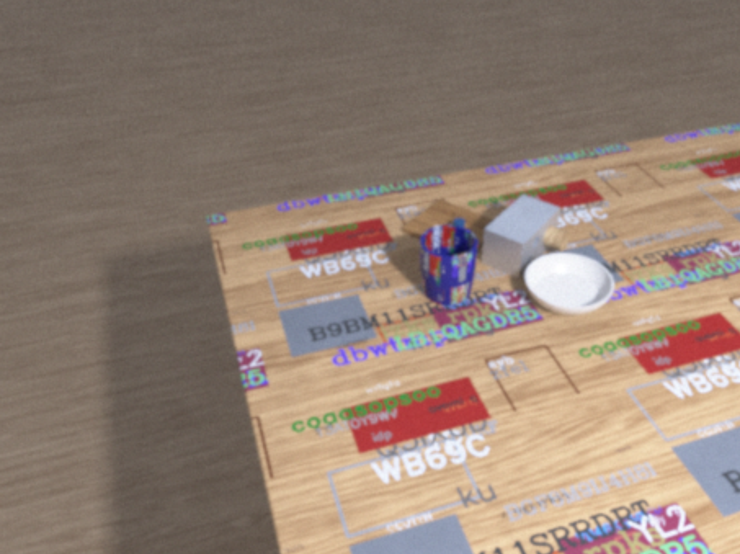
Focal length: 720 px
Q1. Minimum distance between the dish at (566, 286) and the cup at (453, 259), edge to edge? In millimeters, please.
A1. 69 millimeters

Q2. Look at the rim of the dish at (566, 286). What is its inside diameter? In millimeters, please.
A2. 114 millimeters

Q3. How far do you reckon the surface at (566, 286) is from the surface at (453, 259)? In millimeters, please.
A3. 183 millimeters

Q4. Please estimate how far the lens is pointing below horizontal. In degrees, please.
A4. 38°

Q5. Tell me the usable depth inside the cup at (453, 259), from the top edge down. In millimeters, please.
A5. 81 millimeters

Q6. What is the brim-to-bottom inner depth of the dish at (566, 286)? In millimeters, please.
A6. 23 millimeters

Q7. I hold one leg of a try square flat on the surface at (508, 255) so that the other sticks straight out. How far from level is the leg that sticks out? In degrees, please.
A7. 0°

